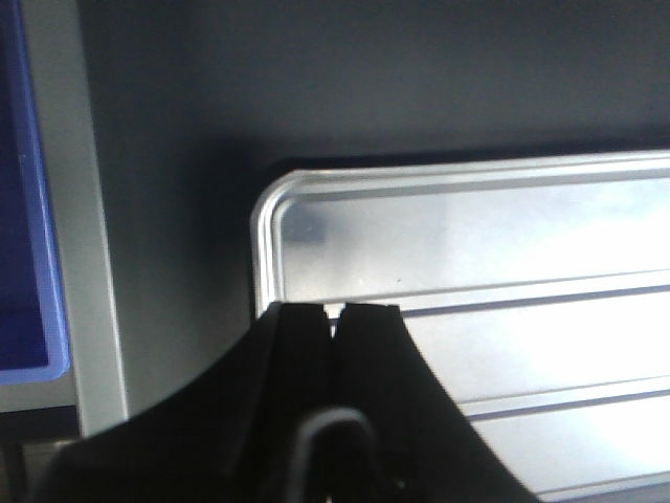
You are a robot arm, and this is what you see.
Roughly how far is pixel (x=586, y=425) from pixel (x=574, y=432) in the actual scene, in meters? 0.006 m
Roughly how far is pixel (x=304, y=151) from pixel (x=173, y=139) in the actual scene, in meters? 0.045 m
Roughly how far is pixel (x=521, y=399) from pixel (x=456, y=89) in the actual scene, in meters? 0.126 m
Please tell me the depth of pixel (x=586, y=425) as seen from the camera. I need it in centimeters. It's 21.6 cm away.
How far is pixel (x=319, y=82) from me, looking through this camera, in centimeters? Roughly 18.3 cm.
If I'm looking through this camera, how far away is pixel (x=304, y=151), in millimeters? Roughly 186 mm.
